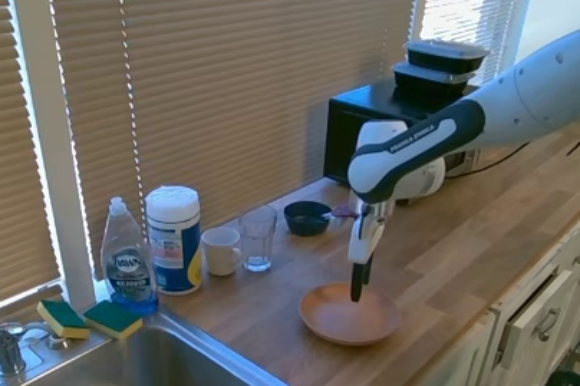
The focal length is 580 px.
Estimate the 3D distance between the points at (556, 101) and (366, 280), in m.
0.552
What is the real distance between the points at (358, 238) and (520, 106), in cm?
35.8
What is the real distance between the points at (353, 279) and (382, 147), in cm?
29.8
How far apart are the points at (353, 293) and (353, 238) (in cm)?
13.7
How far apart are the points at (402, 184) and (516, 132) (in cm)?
19.2
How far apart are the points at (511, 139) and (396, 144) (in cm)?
16.1
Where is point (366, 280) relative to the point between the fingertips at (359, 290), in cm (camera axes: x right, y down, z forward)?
2.2, -1.9, 3.0
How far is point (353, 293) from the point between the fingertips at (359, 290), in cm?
5.0
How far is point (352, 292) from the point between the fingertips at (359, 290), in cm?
5.1
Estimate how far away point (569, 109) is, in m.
0.744
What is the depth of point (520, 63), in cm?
78.3
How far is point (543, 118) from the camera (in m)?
0.766
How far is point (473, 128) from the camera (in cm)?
80.9
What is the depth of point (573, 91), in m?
0.723
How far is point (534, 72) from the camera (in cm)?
75.1
